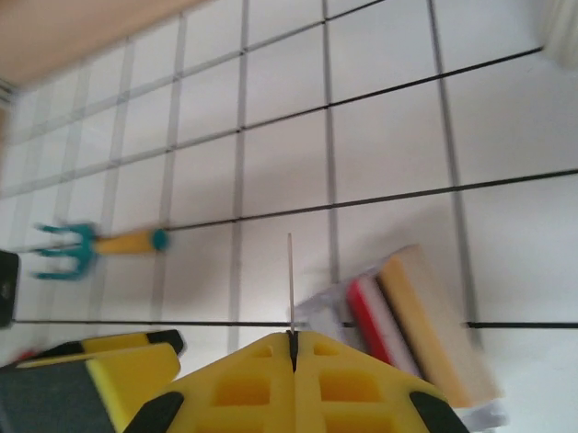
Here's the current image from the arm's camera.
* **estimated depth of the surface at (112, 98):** 0.515 metres
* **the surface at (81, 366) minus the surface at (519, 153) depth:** -0.124 metres
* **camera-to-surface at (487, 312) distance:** 0.248 metres
